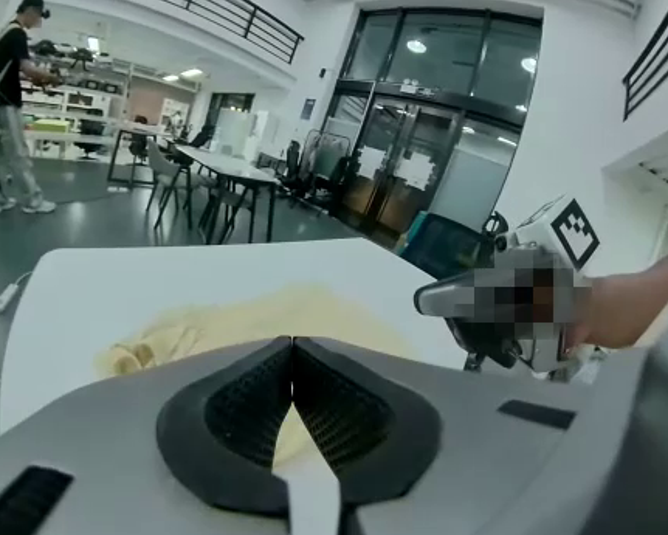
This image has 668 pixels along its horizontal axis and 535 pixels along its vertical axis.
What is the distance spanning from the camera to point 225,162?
1.815 meters

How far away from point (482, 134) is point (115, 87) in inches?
234.92

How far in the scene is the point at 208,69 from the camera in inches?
145.49

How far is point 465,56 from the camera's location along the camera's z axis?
2818mm

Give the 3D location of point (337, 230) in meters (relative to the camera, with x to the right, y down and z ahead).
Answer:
(0.061, -0.633, 4.015)

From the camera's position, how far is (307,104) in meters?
4.169

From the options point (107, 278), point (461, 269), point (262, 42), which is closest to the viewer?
point (107, 278)

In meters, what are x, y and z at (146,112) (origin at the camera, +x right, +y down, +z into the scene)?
(-4.640, -3.780, 3.866)

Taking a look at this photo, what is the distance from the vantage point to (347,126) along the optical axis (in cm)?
413.9

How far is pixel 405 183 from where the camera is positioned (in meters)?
3.819

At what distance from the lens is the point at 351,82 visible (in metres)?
3.825

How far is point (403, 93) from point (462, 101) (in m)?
1.010

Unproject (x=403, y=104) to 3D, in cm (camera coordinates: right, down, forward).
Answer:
(132.6, -275.1, 347.5)

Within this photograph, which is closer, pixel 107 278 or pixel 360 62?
pixel 107 278

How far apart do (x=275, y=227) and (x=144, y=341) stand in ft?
9.718

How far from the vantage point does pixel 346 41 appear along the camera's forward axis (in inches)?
138.62

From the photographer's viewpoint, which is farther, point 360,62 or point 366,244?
point 360,62

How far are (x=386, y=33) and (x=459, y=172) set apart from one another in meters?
3.270

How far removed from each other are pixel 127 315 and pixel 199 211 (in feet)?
8.528

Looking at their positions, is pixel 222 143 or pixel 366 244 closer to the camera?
pixel 366 244

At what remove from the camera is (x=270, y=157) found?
469.6 cm

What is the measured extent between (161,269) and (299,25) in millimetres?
6363

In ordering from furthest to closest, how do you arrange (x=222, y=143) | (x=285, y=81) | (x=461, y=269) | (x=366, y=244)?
(x=222, y=143) → (x=285, y=81) → (x=461, y=269) → (x=366, y=244)
